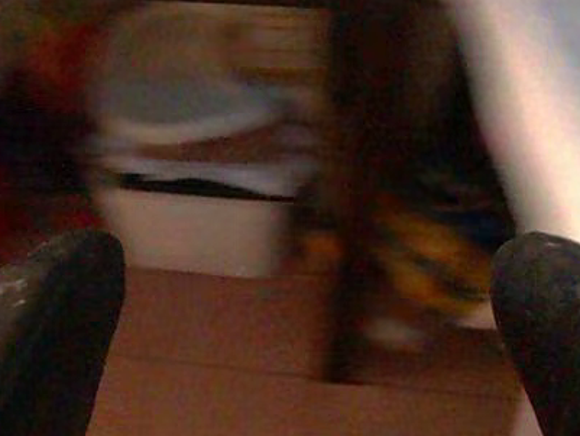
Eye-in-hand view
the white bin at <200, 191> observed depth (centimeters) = 90.2
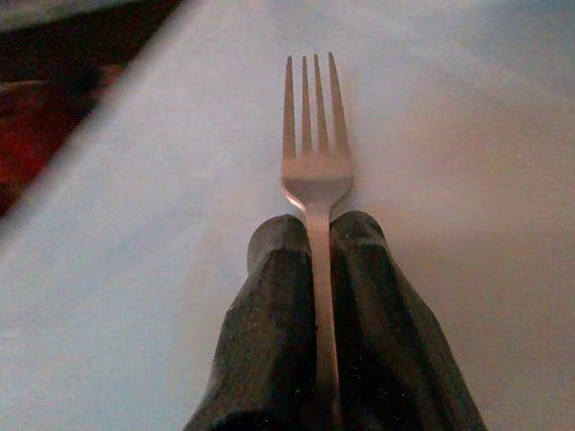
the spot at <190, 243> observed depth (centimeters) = 11.7
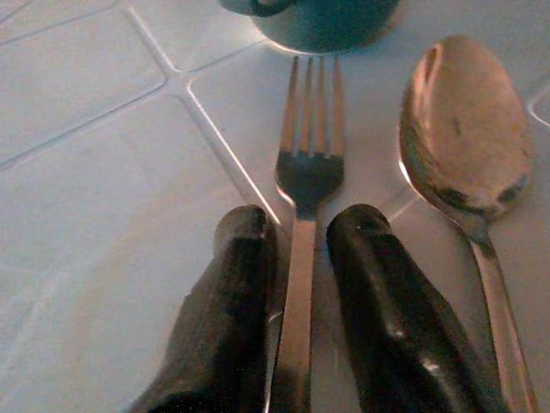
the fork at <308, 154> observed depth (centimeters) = 11.9
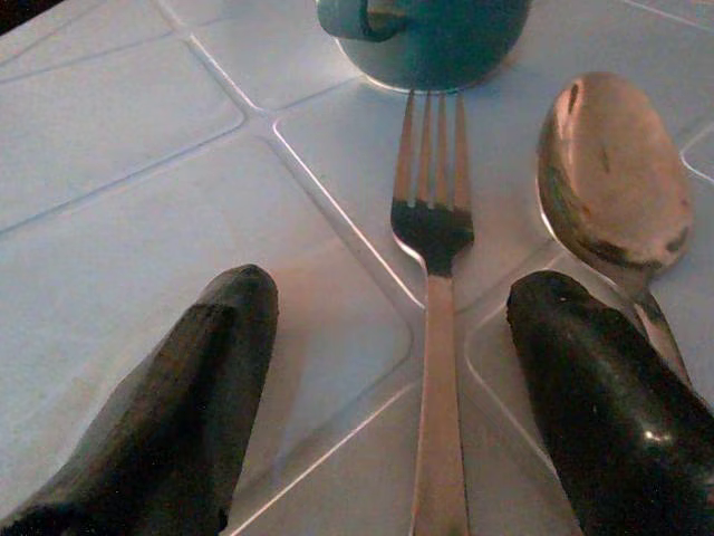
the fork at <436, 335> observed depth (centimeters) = 10.1
